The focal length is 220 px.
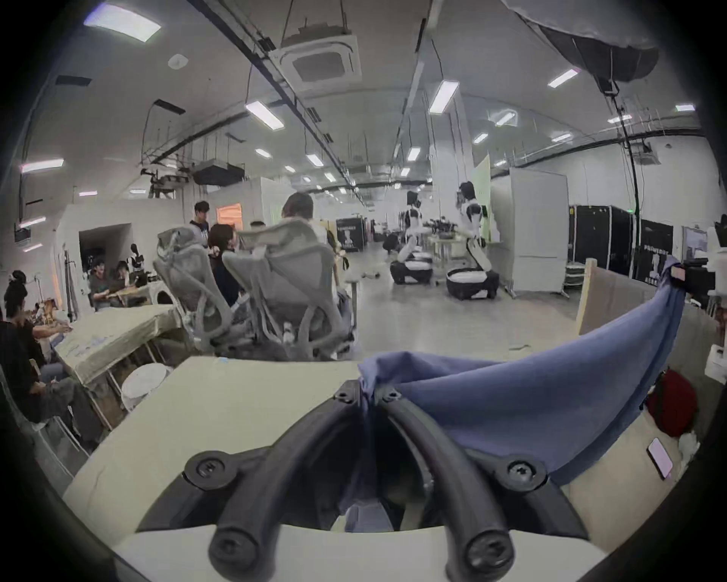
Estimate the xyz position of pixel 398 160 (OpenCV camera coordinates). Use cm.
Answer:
(109.4, -426.0, 611.8)

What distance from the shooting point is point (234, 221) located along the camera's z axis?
18.227 feet

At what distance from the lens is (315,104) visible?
4.376 metres

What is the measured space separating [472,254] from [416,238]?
1.095 meters

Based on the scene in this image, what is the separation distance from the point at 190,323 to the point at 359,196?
6.500 metres

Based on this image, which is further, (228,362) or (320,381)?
(228,362)

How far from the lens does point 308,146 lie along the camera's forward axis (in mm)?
5635

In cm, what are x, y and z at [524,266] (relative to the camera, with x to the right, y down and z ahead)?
(219.0, -34.3, 241.8)

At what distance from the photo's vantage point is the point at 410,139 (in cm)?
539.1

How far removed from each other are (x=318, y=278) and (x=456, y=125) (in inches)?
239.86

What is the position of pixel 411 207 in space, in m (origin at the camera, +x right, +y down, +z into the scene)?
(0.754, -1.361, 3.272)

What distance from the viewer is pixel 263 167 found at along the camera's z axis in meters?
5.766

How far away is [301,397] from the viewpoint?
0.619 m

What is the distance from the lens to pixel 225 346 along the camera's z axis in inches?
48.29

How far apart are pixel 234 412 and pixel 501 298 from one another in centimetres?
308.4

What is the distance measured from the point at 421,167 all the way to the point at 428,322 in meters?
5.859

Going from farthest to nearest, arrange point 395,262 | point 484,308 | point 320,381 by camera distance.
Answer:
point 395,262, point 484,308, point 320,381

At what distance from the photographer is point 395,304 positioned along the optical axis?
272.5 cm

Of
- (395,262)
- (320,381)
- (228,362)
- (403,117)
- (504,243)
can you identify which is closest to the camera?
(320,381)

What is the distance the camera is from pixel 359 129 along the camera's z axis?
5.435 metres

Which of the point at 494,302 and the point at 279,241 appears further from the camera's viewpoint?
the point at 494,302

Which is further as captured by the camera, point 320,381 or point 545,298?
point 545,298

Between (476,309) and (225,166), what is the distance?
680.0 cm
